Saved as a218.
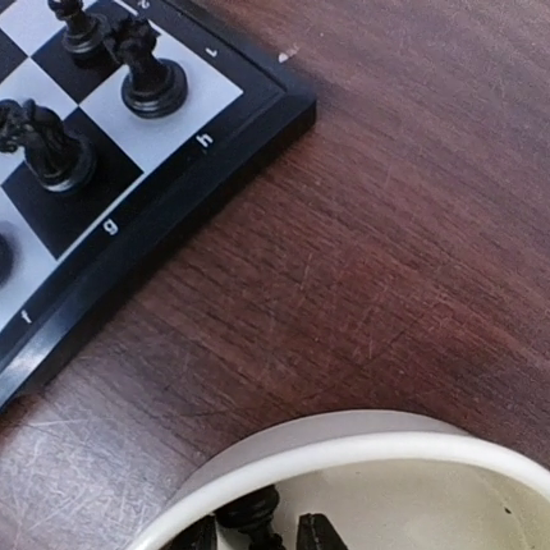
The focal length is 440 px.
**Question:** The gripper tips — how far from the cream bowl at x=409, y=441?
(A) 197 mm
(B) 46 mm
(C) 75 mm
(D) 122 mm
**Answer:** B

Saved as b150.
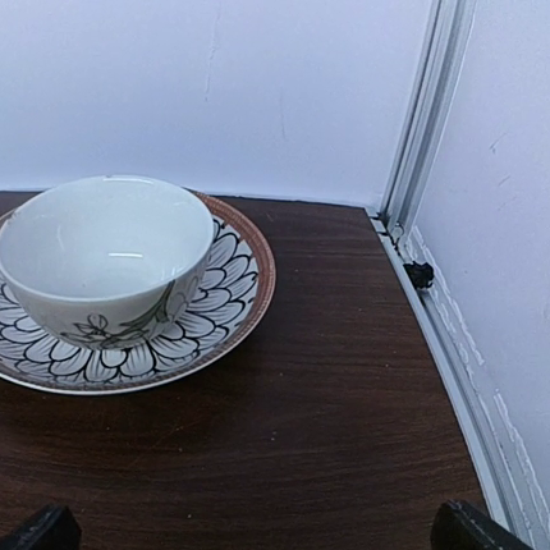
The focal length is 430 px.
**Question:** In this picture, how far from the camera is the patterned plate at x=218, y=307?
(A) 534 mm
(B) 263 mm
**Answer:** B

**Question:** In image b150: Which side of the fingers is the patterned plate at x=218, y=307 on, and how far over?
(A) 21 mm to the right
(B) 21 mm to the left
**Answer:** B

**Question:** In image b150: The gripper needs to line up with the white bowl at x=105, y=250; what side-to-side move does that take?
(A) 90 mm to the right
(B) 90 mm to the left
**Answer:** B

